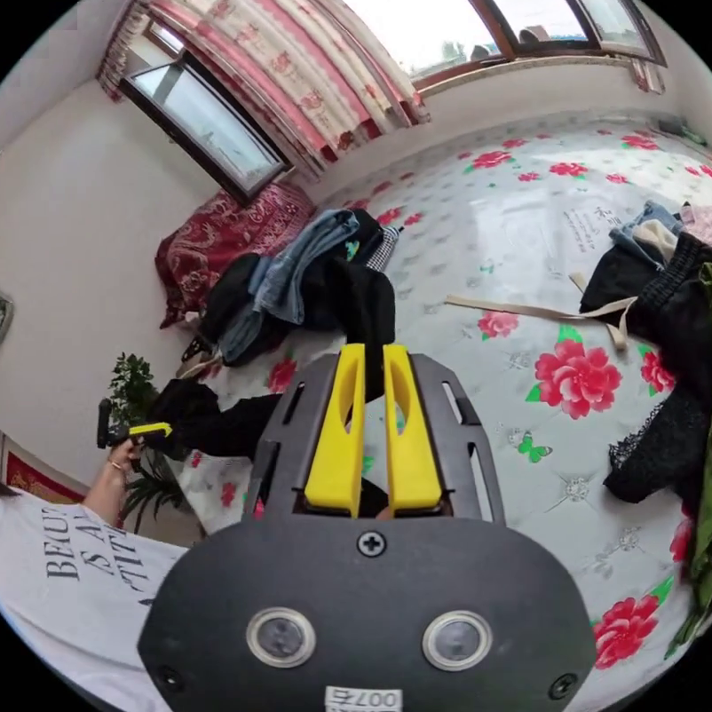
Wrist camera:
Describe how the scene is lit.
Bright daylight comes in through the windows and reflects off the shiny surface below.

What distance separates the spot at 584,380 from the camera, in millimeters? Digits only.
326

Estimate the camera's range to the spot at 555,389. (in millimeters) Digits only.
355

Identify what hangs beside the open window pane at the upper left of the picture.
It is a pink and cream patterned curtain.

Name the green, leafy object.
a potted-style plant

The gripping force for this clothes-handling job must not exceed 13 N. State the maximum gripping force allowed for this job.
13 N

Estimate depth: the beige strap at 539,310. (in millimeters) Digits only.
436

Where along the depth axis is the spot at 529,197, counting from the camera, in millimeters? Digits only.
624

